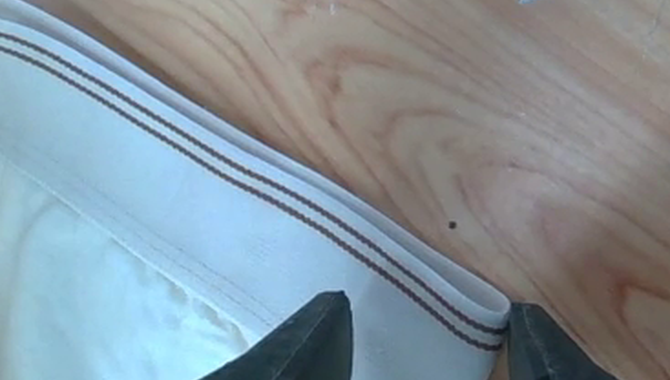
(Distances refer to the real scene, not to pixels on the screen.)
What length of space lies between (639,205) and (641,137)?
12 mm

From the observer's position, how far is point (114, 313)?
0.185 meters

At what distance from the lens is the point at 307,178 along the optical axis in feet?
0.545

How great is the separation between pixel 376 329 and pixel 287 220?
2.9 cm

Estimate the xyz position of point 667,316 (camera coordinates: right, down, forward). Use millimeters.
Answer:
(61, 23, 135)

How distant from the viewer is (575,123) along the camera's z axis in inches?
5.55

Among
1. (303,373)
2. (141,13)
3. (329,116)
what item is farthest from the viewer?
(141,13)

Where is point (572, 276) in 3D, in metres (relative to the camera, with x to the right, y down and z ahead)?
(0.045, 0.016, 0.143)

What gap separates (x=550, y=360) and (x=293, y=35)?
0.309ft

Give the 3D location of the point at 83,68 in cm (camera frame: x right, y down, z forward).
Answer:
(-5.3, -2.6, 17.9)

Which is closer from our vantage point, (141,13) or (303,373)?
(303,373)

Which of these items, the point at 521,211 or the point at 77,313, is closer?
the point at 521,211

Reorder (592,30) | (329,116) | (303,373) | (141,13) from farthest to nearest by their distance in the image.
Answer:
(141,13) → (329,116) → (592,30) → (303,373)

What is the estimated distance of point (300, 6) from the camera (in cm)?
16.6

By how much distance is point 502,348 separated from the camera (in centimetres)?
14.8

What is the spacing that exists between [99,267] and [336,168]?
0.200 ft

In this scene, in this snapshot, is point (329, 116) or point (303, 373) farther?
point (329, 116)

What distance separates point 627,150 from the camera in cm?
13.7

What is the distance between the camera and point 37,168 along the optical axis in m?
0.190

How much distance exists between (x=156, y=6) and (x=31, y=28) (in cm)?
2.6

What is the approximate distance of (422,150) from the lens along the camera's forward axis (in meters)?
0.156

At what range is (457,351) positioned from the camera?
150mm

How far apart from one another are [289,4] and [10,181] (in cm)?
7.9
